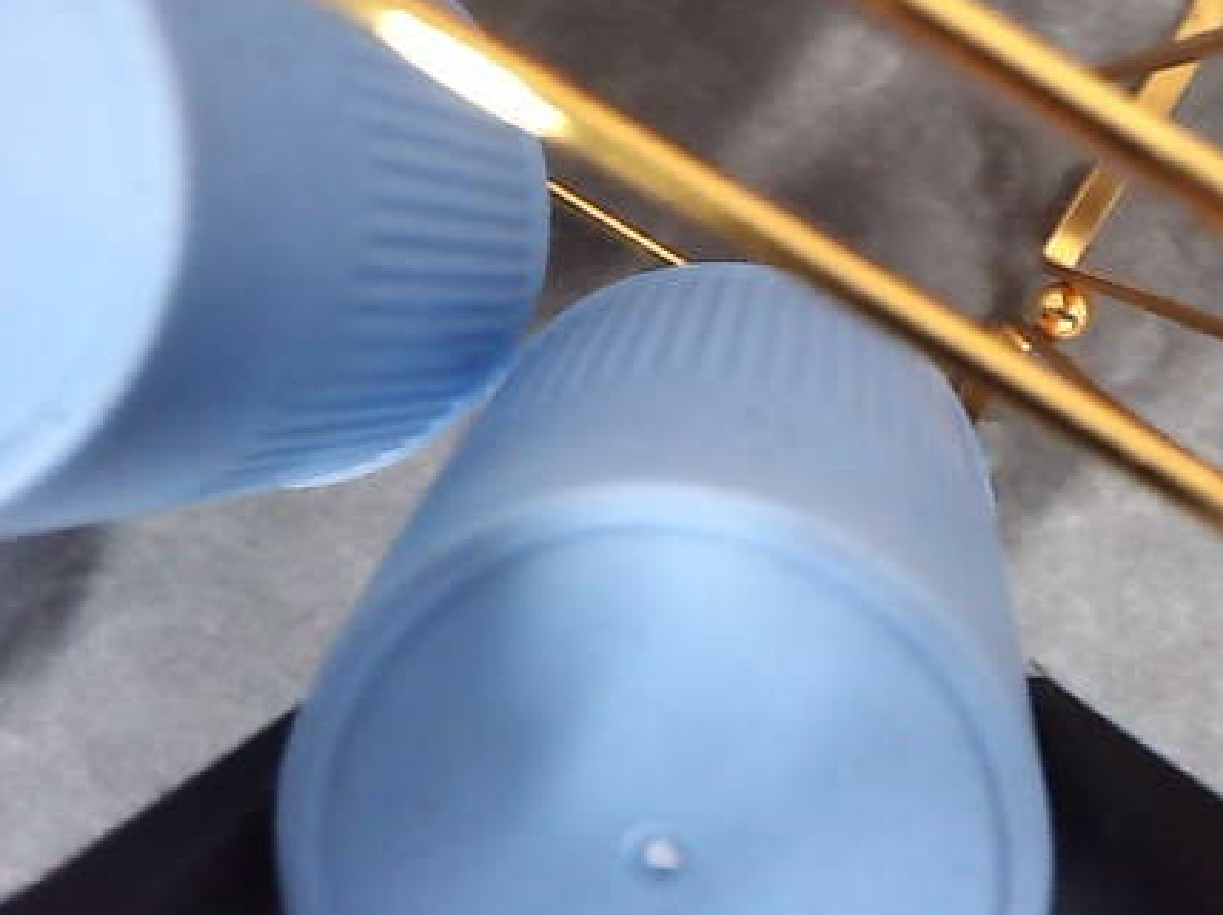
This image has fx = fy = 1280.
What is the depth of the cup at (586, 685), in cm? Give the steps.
True span ≈ 5.0 cm
Endpoints: (315, 685), (1024, 685)
Span in pixels = 1024 - 315 = 709 px
Depth = focal length × true span / span in pixels = 1280 × 5.0 / 709 = 9.0 cm
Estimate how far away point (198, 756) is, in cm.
25.7
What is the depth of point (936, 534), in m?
0.098
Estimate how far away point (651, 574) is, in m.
0.087
